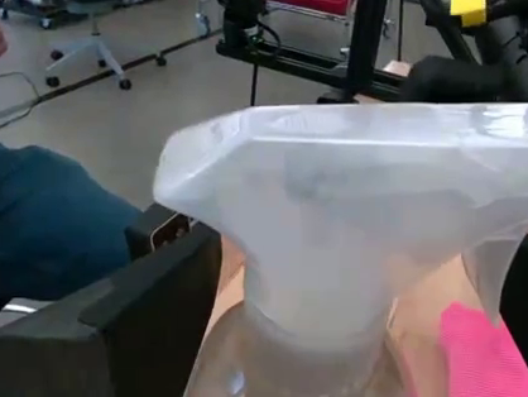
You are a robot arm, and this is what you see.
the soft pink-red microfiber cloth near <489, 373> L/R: right
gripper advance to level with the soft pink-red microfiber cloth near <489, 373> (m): 0.137
